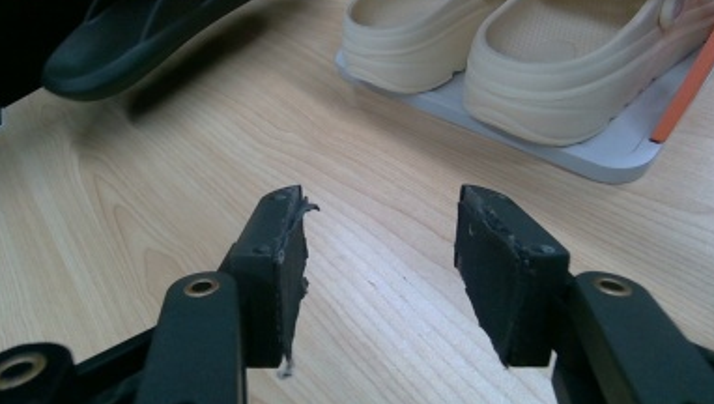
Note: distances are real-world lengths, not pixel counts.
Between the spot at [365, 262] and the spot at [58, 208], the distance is 10 inches.
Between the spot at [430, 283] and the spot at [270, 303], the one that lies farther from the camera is the spot at [430, 283].
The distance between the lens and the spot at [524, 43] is 10 inches.
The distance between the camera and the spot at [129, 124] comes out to 14 inches.
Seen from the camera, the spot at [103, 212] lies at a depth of 12 inches.
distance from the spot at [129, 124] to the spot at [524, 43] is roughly 13 inches
